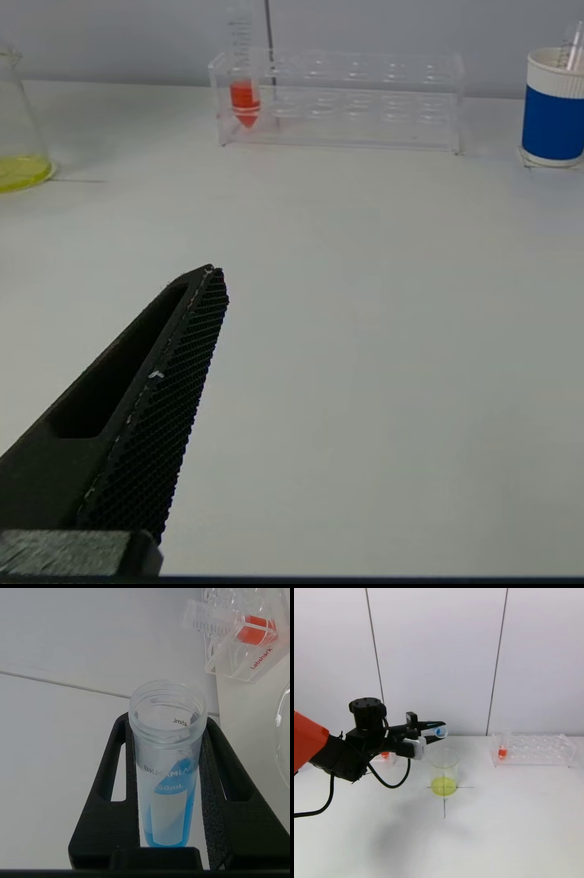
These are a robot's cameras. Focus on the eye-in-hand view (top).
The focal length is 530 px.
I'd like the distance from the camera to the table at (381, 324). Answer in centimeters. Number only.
31.6
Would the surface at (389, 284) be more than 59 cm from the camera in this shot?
No
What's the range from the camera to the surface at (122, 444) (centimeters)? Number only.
8.1
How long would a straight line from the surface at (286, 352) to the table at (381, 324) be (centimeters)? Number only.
5.9
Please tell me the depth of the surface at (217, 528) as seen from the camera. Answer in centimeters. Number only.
22.5
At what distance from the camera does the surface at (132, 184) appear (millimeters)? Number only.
482
